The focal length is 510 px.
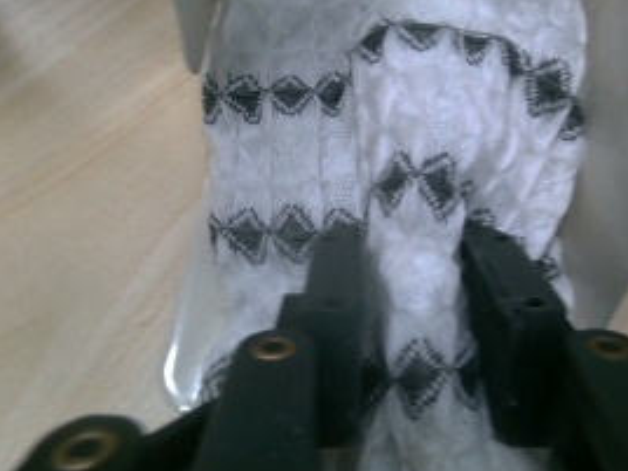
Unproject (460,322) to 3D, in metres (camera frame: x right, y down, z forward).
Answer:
(0.024, 0.014, 0.082)

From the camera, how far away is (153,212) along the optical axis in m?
0.126

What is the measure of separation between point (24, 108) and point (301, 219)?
3.37 inches

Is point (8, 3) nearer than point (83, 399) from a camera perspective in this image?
No

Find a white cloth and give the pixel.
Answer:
(392, 97)

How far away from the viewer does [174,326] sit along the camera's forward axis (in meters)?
0.113

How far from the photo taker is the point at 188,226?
121 mm

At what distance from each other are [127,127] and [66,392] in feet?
0.221

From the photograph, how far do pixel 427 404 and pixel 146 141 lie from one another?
0.322ft

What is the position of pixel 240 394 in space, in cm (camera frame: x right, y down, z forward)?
(-0.9, 1.9, 6.1)

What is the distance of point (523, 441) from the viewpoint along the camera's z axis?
0.237 feet

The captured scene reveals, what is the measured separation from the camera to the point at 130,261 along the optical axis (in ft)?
0.394

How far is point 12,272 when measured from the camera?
118 mm

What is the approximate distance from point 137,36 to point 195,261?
0.079m

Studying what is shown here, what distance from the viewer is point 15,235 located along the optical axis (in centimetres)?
12.2

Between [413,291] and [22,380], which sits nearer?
[413,291]

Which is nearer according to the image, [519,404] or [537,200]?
[519,404]

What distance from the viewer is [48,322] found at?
0.113m
